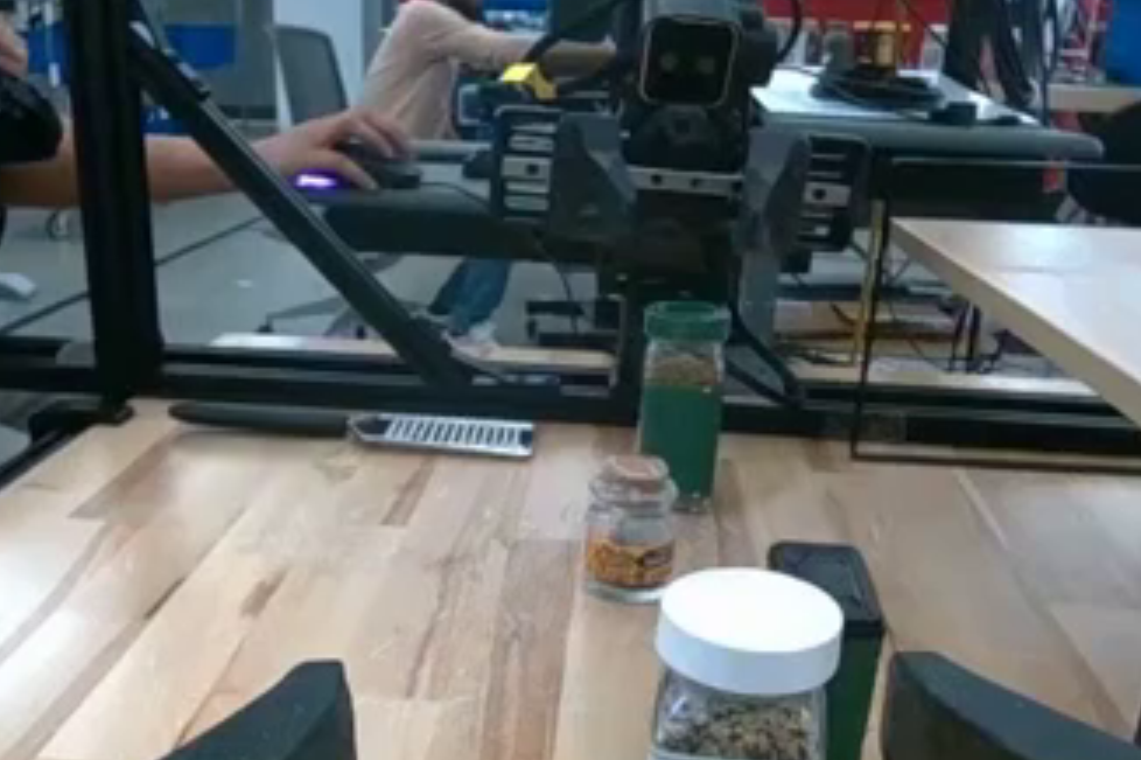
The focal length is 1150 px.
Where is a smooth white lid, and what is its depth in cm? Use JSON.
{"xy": [747, 621], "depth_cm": 27.3}
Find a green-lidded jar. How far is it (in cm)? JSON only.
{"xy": [684, 369], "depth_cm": 58.1}
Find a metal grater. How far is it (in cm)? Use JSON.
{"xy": [456, 436], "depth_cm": 72.1}
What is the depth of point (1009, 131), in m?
1.08
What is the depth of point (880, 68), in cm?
125.8
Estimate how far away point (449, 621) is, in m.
0.50
